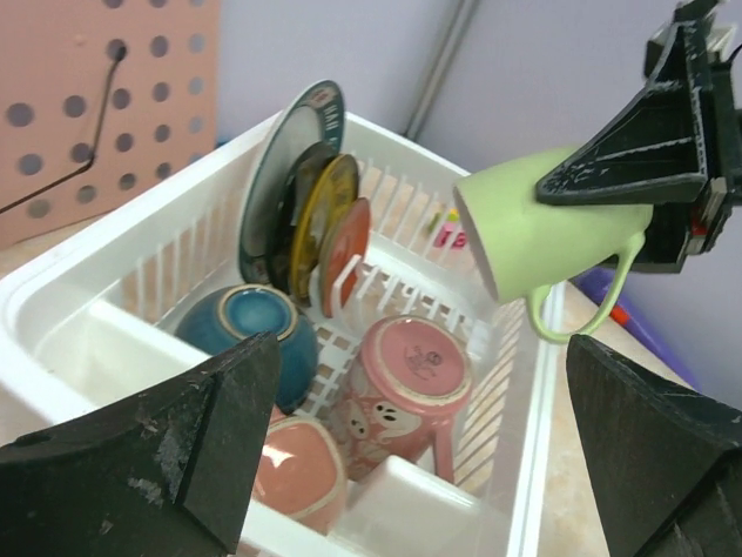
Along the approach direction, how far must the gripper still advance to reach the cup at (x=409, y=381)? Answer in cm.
Around 8.9 cm to go.

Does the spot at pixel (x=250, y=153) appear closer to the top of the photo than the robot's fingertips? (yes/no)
Yes.

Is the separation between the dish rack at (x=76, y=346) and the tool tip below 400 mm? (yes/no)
yes

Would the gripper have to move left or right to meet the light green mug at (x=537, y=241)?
Right, judging by the image.

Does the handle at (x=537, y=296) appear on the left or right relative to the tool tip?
Hmm, right.

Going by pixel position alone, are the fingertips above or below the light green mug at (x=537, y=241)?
The fingertips appear below the light green mug at (x=537, y=241) in the picture.

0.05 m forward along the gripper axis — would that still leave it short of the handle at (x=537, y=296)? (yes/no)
yes

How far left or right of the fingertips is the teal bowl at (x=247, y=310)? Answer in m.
I'd say 0.134 m left.

